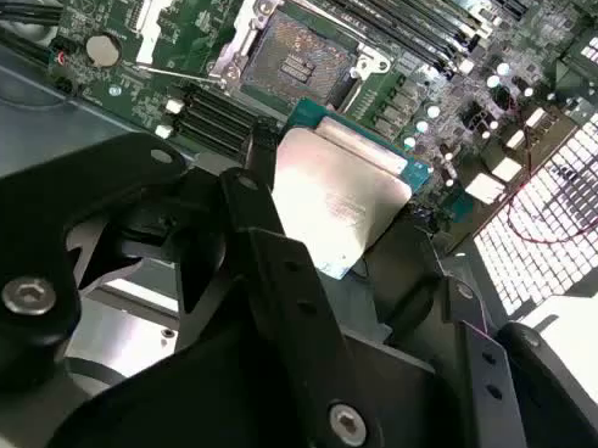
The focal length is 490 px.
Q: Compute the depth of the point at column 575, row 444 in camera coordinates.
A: approximately 9.1 centimetres
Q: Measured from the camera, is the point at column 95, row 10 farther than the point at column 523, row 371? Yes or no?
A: yes
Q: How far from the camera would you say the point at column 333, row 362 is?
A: approximately 6.9 centimetres
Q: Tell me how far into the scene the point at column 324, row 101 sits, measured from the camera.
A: approximately 32.2 centimetres
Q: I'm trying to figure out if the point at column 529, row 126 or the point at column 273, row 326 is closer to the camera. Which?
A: the point at column 273, row 326
